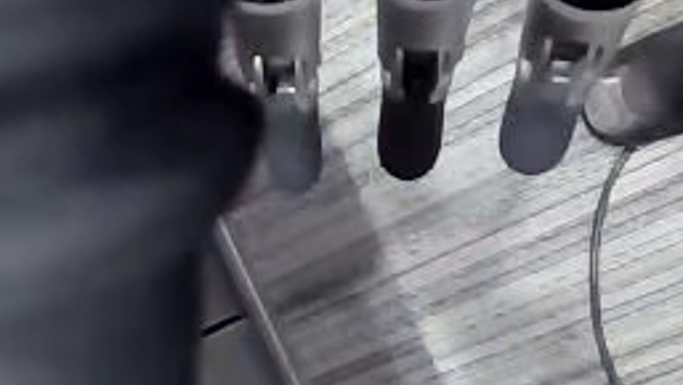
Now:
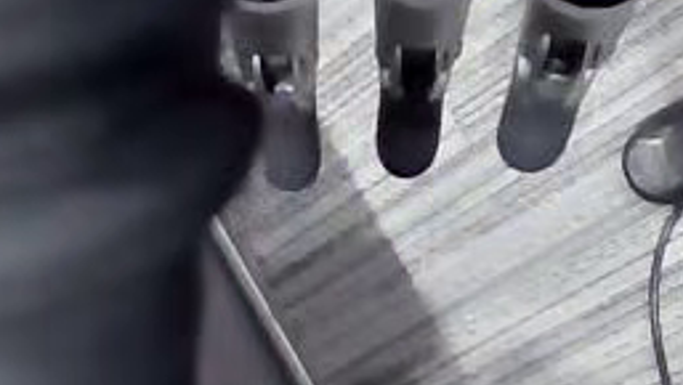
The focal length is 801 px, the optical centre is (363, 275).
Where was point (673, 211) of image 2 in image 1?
[625, 149]
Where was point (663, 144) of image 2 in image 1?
[619, 83]
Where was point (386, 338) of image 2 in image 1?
[328, 250]
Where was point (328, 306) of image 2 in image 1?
[271, 213]
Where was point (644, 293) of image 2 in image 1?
[586, 227]
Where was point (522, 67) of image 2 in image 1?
on the gripper
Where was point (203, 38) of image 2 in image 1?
on the gripper
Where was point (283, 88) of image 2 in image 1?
on the gripper
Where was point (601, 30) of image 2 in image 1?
on the gripper
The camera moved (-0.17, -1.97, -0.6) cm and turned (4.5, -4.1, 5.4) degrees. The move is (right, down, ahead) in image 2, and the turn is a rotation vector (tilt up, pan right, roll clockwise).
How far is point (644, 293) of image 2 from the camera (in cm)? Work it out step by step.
Match in image 1: (586, 227)
Lens distortion: small
Corrected for the turn = (586, 227) rotated by (-4.5, 4.1, -5.4) degrees = (646, 266)
Disparity in y = 266 − 293 = -27 px
Pixels from centre = 266 − 275 = -9 px
Depth = (focal length × move down − pixels from centre × move ahead) / disparity = (801 × (-1.97) − (-9) × (-0.6)) / (-27) = (-1577.97 − 5.4) / (-27) = -1583.37 / (-27) = 58.6 cm
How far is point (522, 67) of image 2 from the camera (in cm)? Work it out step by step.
Match in image 1: it moves with the camera, so can't triangulate
Depth ≈ 15.7 cm
